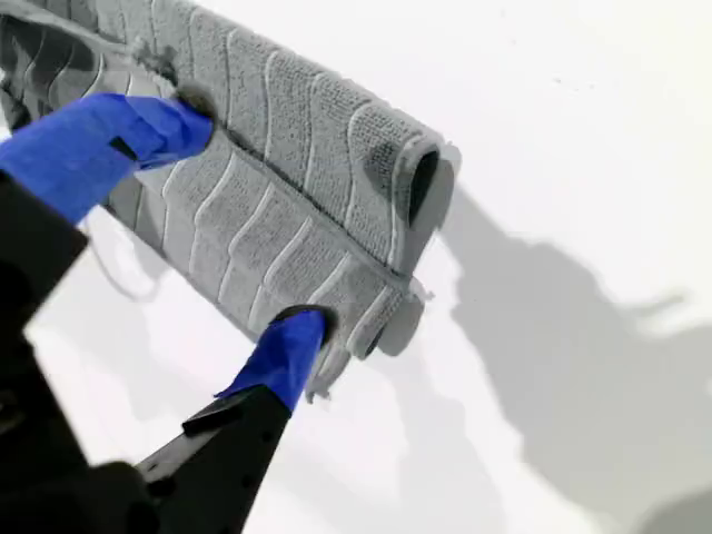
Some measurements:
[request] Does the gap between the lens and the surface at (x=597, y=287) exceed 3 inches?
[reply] Yes.
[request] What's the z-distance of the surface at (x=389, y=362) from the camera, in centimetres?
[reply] Approx. 21.3 centimetres.
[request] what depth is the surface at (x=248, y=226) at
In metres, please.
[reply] Approx. 0.223 metres.
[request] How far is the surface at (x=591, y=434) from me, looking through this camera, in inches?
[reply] Approx. 6.7 inches.
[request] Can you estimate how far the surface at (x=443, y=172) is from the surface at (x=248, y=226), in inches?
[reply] Approx. 3.6 inches.
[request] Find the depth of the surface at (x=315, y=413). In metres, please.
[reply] Approx. 0.251 metres.
